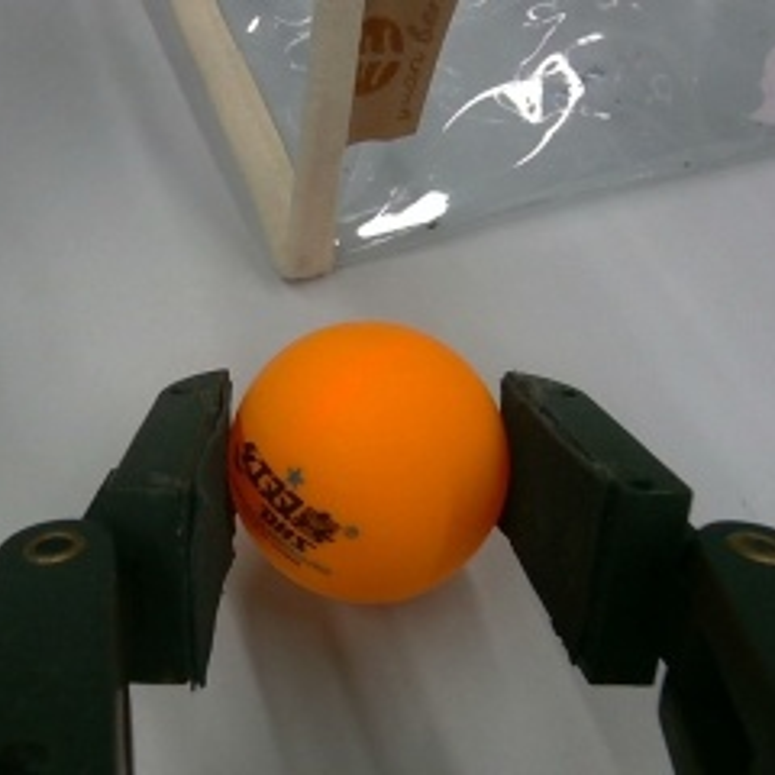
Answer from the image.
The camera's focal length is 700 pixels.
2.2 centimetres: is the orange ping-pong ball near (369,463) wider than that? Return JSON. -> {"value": true}
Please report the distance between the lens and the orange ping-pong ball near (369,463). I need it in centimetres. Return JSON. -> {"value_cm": 7.4}
